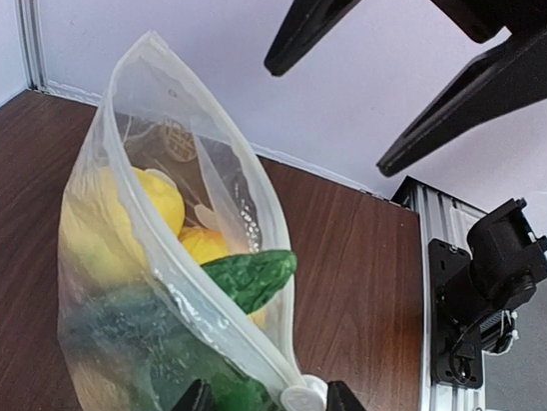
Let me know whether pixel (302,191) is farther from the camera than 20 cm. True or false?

True.

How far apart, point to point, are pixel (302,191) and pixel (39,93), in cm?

Close to 48.8 cm.

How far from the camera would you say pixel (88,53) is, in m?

Roughly 0.474 m from the viewpoint.

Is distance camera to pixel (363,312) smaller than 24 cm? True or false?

False.

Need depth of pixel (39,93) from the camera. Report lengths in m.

0.474 m or so.

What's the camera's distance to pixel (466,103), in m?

Depth: 0.083 m.

